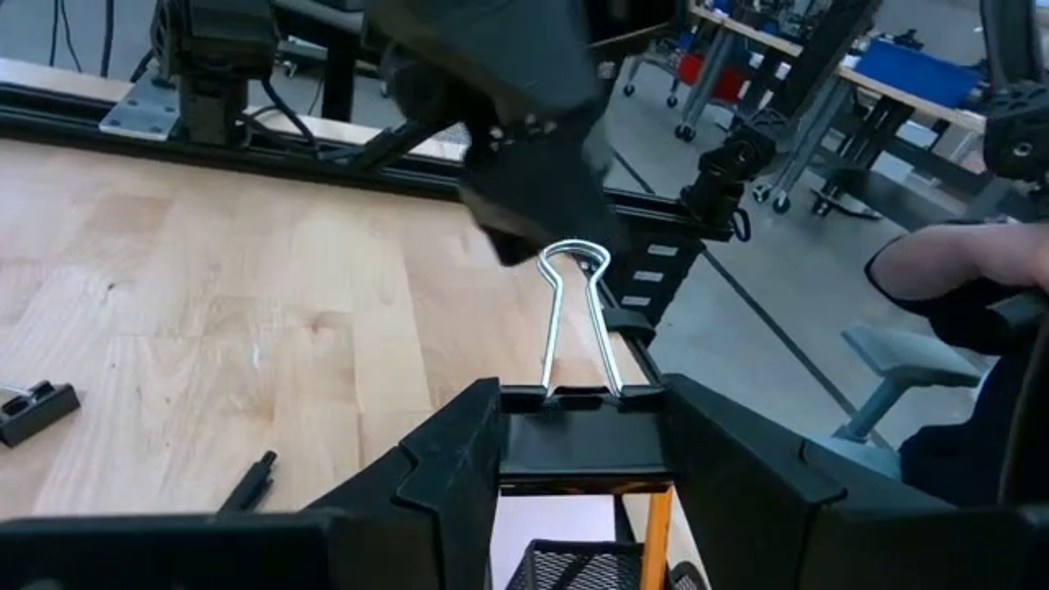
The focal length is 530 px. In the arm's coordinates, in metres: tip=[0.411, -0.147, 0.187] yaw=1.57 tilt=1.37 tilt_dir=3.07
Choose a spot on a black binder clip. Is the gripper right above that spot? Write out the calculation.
Black binder clip: pixel (582, 433)
Going straight down, the gripper lands at: (577, 392)
Gap right in the image ≈ -0.001 m
Gap up in the image ≈ -0.012 m
Image right, in the arm's axes = (cos(yaw), sin(yaw)) = (cos(1.57), sin(1.57)) = (0.001, 1.000)
Image up, in the arm's axes = (-sin(yaw), cos(yaw)) = (-1.000, 0.001)
Move = gap right × image right + gap up × image up = -0.001 × (0.001, 1.000) + (-0.012) × (-1.000, 0.001) = (0.012, -0.001) m
Goal = tip + move = (0.411, -0.147) + (0.012, -0.001) = (0.423, -0.148) m
Length of the move = √(0.012² + (-0.001)²) = 0.012 m
Lined up (within 0.02 m)? 0.012 < 0.02, so yes
